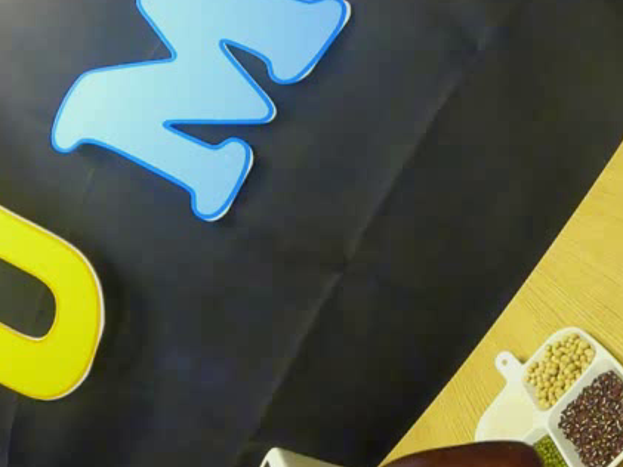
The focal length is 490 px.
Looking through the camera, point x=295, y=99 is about 22 in away.
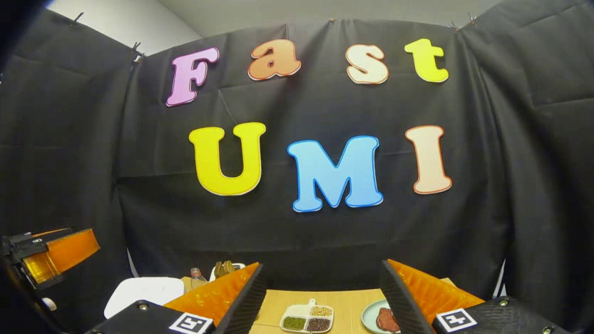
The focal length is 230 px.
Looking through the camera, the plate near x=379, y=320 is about 19 in away.
